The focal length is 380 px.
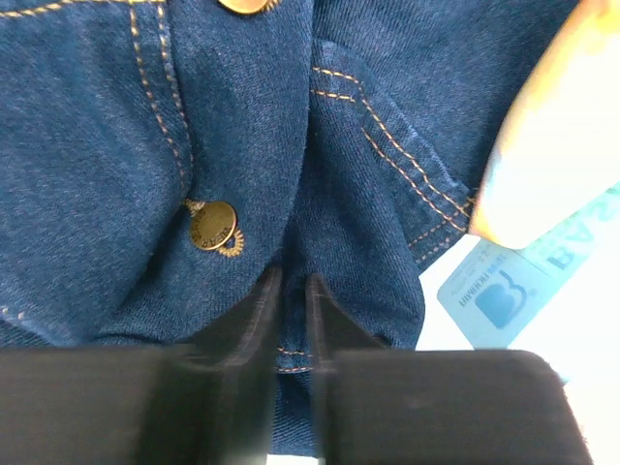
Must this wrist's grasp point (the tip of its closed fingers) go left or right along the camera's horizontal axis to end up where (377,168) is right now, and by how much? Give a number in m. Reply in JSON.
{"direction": "right", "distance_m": 0.027}

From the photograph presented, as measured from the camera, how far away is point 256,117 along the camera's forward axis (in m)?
0.105

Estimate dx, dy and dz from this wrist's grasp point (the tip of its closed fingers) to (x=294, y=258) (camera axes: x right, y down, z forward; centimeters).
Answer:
(0.0, -1.1, -1.5)

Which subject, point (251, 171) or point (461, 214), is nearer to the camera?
point (251, 171)

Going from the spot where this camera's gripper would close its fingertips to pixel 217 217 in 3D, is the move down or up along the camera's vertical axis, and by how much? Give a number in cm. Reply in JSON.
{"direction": "up", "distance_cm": 2.5}

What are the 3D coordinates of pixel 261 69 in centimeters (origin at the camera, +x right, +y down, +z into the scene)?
(-1.4, -4.5, 10.1)

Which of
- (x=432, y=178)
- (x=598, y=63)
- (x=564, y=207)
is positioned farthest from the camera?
(x=432, y=178)

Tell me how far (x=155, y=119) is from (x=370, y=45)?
65 millimetres

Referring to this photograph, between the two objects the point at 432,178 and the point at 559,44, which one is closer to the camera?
the point at 559,44

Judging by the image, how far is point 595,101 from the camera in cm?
9.2

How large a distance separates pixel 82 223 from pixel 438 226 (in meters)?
0.117

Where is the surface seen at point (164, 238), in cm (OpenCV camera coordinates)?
(-5.0, 0.1, 12.8)

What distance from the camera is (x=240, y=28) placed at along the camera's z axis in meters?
0.096

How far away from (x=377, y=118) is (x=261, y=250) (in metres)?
0.056

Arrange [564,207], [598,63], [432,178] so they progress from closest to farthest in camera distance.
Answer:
1. [598,63]
2. [564,207]
3. [432,178]

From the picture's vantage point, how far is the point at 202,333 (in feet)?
0.291

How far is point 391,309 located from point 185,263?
0.073m

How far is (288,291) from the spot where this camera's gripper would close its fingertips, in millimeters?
11

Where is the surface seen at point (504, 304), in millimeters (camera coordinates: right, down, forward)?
(65, 23, 128)

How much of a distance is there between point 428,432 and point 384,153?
10.6cm

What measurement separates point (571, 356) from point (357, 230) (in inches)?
6.33

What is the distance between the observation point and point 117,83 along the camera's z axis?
3.74 inches

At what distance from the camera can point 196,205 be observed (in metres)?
0.123

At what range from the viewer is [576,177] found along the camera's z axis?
105mm

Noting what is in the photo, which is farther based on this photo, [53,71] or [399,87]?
[399,87]

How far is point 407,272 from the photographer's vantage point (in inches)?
5.01

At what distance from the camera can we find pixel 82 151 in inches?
3.83
